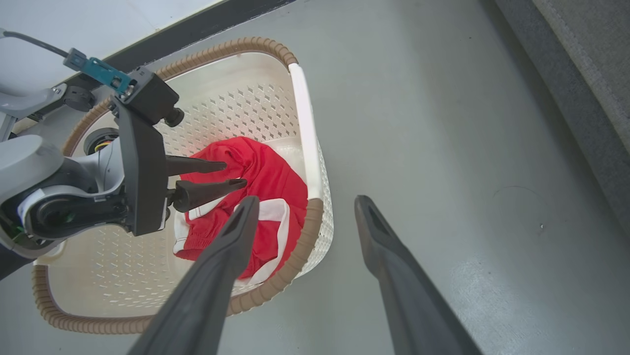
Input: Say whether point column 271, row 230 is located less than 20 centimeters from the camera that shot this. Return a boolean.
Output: False
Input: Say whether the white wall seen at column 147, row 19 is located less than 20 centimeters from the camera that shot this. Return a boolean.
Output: False
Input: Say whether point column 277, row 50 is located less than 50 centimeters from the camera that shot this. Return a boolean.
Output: True
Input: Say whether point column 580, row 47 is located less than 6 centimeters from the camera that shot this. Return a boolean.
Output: False
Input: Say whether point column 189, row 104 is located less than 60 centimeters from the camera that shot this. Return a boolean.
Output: True
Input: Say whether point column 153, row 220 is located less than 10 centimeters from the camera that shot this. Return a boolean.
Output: False
